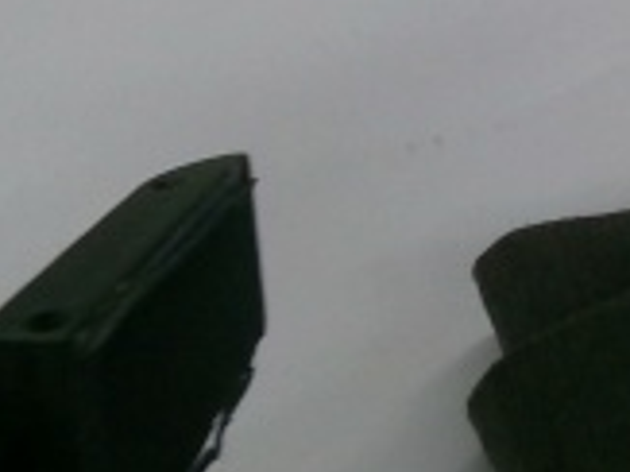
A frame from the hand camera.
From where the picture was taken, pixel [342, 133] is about 19.7 centimetres away.
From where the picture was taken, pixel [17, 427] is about 7.2 centimetres away.
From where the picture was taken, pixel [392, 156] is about 19.2 centimetres away.
